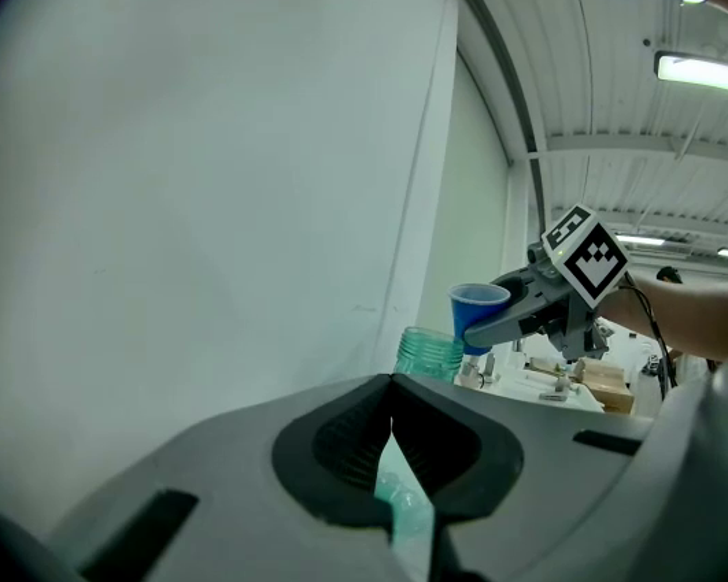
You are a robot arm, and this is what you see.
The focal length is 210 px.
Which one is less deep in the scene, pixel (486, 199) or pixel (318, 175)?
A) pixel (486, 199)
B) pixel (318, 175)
B) pixel (318, 175)
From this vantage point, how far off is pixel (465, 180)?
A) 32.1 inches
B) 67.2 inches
A) 32.1 inches
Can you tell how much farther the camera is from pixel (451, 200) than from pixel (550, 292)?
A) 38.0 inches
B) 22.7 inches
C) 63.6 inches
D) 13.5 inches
B) 22.7 inches
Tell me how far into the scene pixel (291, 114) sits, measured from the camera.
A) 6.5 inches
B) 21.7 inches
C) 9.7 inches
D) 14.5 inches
A) 6.5 inches
